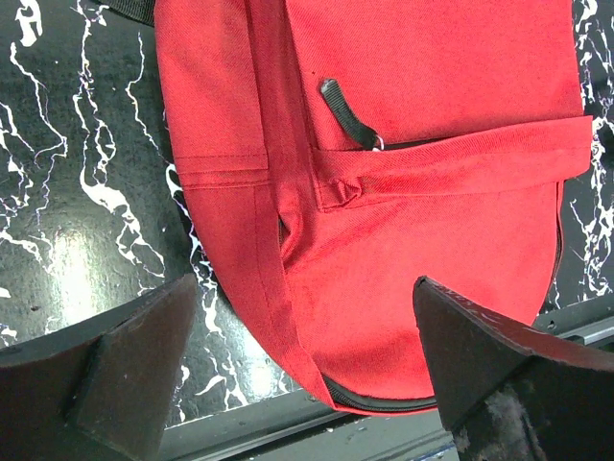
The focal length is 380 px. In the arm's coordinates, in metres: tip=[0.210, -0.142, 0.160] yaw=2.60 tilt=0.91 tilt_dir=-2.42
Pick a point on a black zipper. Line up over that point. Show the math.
Black zipper: pixel (342, 396)
Going straight down, the gripper lands at: (246, 260)
Offset right in the picture ≈ 0.062 m
Offset up in the picture ≈ -0.091 m
Picture right, in the arm's axes = (cos(yaw), sin(yaw)) = (cos(2.60), sin(2.60)) = (-0.857, 0.516)
Picture up, in the arm's axes = (-sin(yaw), cos(yaw)) = (-0.516, -0.857)
Move = offset right × picture right + offset up × picture up = 0.062 × (-0.857, 0.516) + (-0.091) × (-0.516, -0.857) = (-0.006, 0.110) m
New position = tip + move = (0.210, -0.142) + (-0.006, 0.110) = (0.204, -0.032) m
Length of the move = √((-0.006)² + 0.110²) = 0.110 m
Lined up to begin with (within 0.02 m)? 0.110 ≥ 0.02, so no
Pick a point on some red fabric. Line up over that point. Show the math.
Red fabric: pixel (459, 210)
Going straight down, the gripper lands at: (246, 260)
Offset right in the picture ≈ 0.156 m
Offset up in the picture ≈ 0.037 m
Picture right, in the arm's axes = (cos(yaw), sin(yaw)) = (cos(2.60), sin(2.60)) = (-0.857, 0.516)
Picture up, in the arm's axes = (-sin(yaw), cos(yaw)) = (-0.516, -0.857)
Move = offset right × picture right + offset up × picture up = 0.156 × (-0.857, 0.516) + 0.037 × (-0.516, -0.857) = (-0.153, 0.049) m
New position = tip + move = (0.210, -0.142) + (-0.153, 0.049) = (0.057, -0.093) m
Length of the move = √((-0.153)² + 0.049²) = 0.161 m
Lined up to begin with (within 0.02 m)? 0.161 ≥ 0.02, so no
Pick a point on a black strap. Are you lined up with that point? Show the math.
Black strap: pixel (139, 14)
Going straight down, the gripper lands at: (246, 260)
Offset right in the picture ≈ -0.070 m
Offset up in the picture ≈ 0.168 m
Picture right, in the arm's axes = (cos(yaw), sin(yaw)) = (cos(2.60), sin(2.60)) = (-0.857, 0.516)
Picture up, in the arm's axes = (-sin(yaw), cos(yaw)) = (-0.516, -0.857)
Move = offset right × picture right + offset up × picture up = -0.070 × (-0.857, 0.516) + 0.168 × (-0.516, -0.857) = (-0.027, -0.180) m
New position = tip + move = (0.210, -0.142) + (-0.027, -0.180) = (0.183, -0.322) m
Length of the move = √((-0.027)² + (-0.180)²) = 0.182 m
Lined up (within 0.02 m)? 0.182 ≥ 0.02, so no
